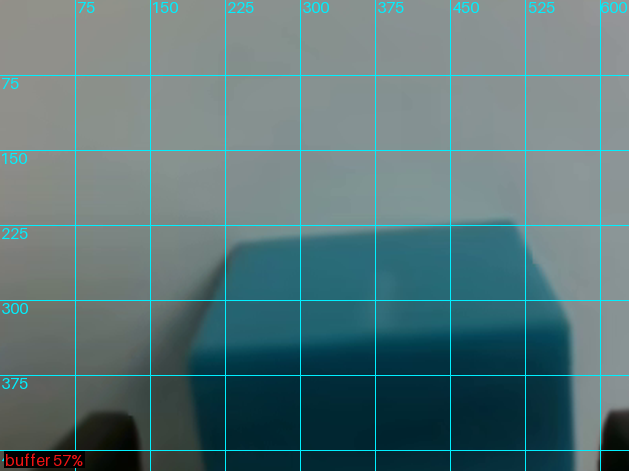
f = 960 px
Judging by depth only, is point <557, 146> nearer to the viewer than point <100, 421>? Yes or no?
No.
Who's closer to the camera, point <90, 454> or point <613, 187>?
Point <90, 454>.
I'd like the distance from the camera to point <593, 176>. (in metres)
About 0.141 meters.
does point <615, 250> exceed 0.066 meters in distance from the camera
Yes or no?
Yes.
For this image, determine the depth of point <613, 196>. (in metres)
About 0.142 meters.
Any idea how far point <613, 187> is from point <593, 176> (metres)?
About 0.003 meters.
